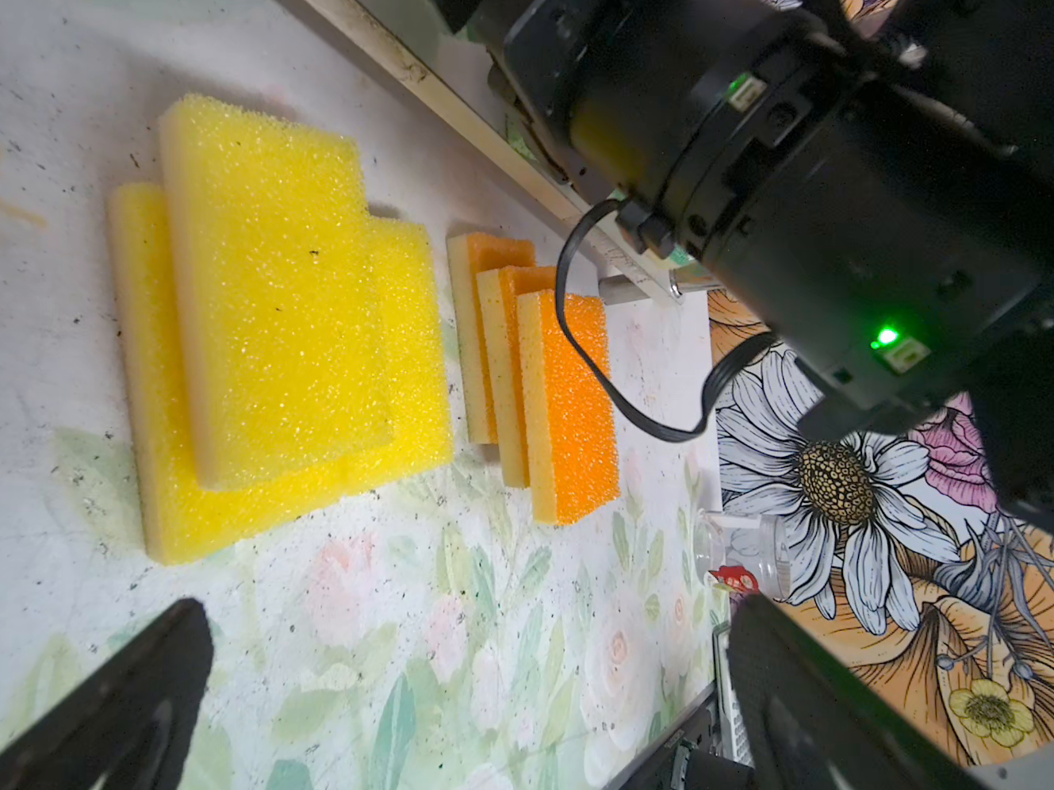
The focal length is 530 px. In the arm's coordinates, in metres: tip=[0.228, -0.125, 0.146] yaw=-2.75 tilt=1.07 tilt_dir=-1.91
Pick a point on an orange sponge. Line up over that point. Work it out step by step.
Orange sponge: at (569, 414)
Where the gripper would land: (164, 564)
Error right in the picture ≈ 0.180 m
Error up in the picture ≈ 0.054 m
Picture right, in the arm's axes = (cos(yaw), sin(yaw)) = (cos(-2.75), sin(-2.75)) = (-0.924, -0.382)
Picture up, in the arm's axes = (-sin(yaw), cos(yaw)) = (0.382, -0.924)
Move = error right × picture right + error up × picture up = 0.180 × (-0.924, -0.382) + 0.054 × (0.382, -0.924) = (-0.146, -0.119) m
Target = tip + move = (0.228, -0.125) + (-0.146, -0.119) = (0.082, -0.244) m
Distance to move = √((-0.146)² + (-0.119)²) = 0.188 m
Already lined up (within 0.02 m)? 0.188 ≥ 0.02, so no
